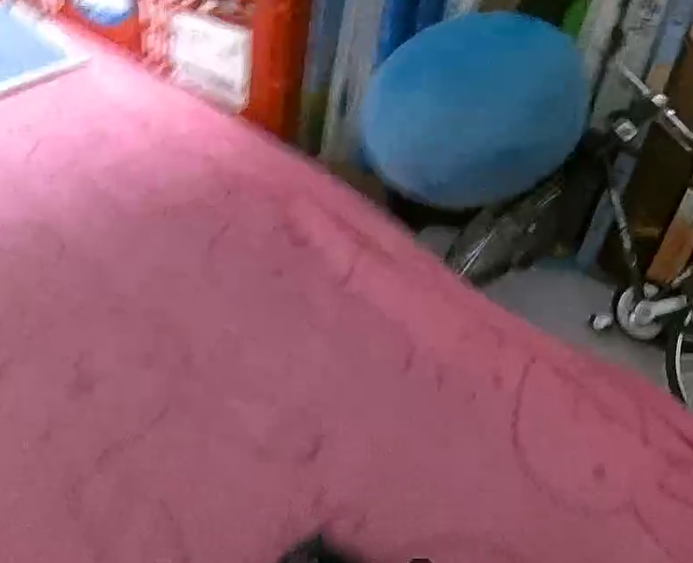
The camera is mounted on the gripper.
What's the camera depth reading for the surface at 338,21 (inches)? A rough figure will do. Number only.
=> 10
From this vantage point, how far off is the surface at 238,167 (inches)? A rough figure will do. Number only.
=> 11
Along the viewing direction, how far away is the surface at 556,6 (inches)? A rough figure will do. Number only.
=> 8
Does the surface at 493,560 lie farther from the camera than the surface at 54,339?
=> No.
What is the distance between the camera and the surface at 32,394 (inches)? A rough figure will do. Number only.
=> 7
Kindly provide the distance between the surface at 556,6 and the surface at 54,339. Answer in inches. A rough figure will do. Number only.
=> 7
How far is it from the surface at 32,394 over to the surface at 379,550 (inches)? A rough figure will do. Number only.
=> 4
